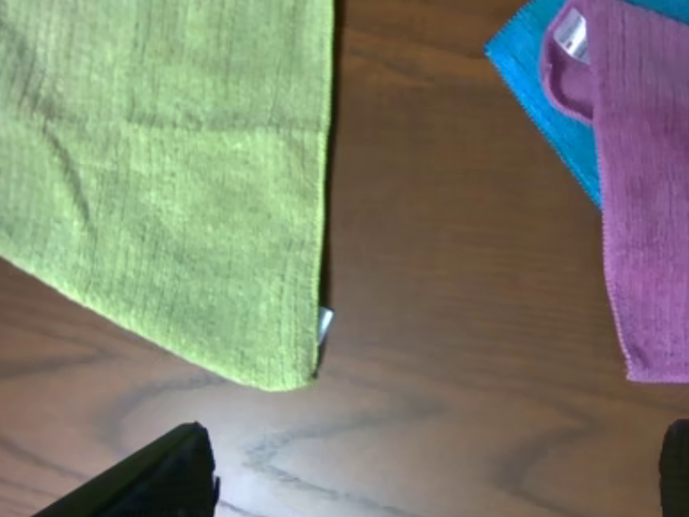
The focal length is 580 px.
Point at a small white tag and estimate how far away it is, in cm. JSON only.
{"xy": [570, 34], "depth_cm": 31.0}
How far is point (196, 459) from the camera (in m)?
0.089
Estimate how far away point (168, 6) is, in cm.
34.9
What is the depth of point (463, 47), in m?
0.335
